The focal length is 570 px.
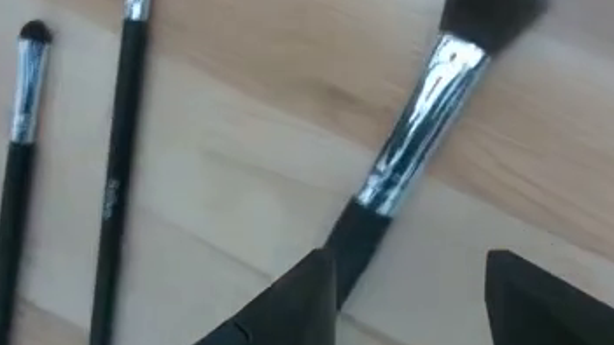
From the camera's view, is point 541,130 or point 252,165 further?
point 252,165

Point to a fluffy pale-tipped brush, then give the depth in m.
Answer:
(429, 98), 0.138 m

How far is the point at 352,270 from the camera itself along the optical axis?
0.150 metres

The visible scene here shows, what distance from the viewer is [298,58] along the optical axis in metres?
0.153

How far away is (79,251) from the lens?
0.177 metres

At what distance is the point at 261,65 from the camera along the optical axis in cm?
15.6

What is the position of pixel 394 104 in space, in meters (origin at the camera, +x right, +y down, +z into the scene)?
(0.023, -0.018, 0.147)

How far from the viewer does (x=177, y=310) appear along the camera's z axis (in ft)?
0.556

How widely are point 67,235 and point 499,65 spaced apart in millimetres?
135

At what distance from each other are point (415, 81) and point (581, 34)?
0.137ft

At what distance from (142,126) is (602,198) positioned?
0.413ft

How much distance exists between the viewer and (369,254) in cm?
14.9

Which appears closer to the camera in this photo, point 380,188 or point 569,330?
point 569,330

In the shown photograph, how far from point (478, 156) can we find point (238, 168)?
0.065m

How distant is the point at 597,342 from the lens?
0.065 metres

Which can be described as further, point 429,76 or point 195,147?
point 195,147

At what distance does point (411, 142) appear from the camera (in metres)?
0.140

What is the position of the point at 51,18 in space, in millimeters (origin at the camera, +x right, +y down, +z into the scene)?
(-75, -45, 174)
